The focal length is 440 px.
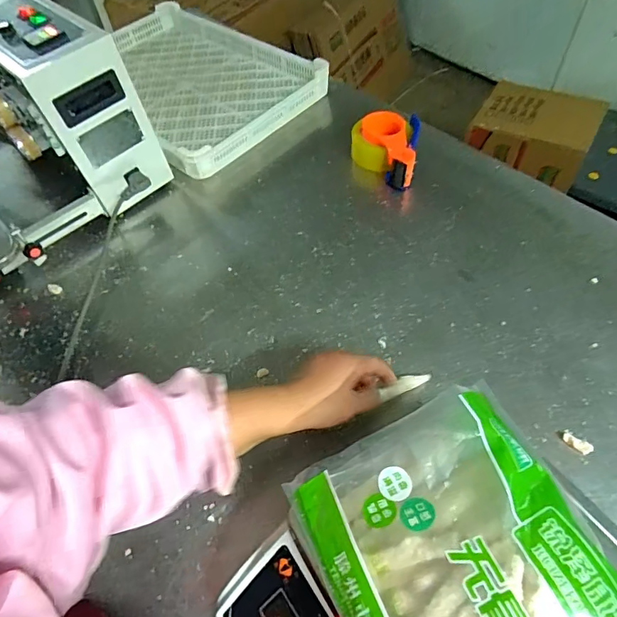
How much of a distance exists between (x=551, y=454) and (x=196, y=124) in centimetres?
89.3

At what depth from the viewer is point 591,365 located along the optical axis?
58.7 centimetres

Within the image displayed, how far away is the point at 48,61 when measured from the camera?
24.25 inches

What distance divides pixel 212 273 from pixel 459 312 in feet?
1.262

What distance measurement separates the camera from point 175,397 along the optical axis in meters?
0.385

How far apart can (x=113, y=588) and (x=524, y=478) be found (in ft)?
1.436

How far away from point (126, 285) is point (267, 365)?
0.931 feet

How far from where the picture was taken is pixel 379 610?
0.308 metres

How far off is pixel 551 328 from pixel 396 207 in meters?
0.321

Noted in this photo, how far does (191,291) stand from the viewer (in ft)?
2.289

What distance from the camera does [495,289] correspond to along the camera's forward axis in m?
0.664

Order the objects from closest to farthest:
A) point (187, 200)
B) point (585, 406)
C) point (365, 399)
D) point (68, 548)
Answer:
point (68, 548)
point (365, 399)
point (585, 406)
point (187, 200)

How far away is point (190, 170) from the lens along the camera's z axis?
84.4 cm

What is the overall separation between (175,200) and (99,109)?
206mm

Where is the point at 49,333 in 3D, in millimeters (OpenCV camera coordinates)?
(-398, 39, 679)

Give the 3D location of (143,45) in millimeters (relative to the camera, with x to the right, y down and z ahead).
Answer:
(-437, -697, 1174)

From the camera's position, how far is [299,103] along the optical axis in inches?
37.55

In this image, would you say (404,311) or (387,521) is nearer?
(387,521)

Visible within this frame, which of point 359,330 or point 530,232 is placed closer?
point 359,330

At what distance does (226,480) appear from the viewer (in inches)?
16.20

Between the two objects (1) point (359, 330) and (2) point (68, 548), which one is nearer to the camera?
(2) point (68, 548)

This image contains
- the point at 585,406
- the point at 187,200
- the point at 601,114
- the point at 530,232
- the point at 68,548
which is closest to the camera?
the point at 68,548

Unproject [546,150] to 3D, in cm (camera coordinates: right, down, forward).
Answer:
(75.0, -49.8, 139.2)
